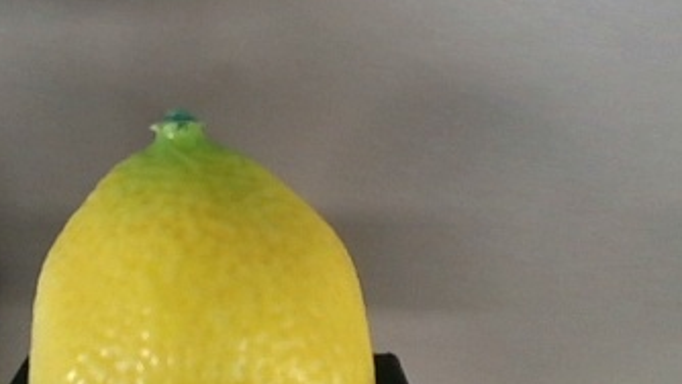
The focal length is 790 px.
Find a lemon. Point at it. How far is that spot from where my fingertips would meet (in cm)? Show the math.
Where the fingertips would meet: pixel (214, 383), depth: about 16.4 cm
Lemon: pixel (205, 362), depth: about 10.9 cm
Forward = object depth - fingertip depth = 10.9 - 16.4 = -5.5 cm
Right of the fingertips: about 0.2 cm
Down from the fingertips: about -2.3 cm
Distance = sqrt(forward^2 + right^2 + down^2) = sqrt((-5.5)^2 + 0.2^2 + (-2.3)^2) = 6.0 cm
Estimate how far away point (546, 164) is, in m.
0.206
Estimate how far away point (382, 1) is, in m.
0.201
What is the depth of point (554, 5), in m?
0.196
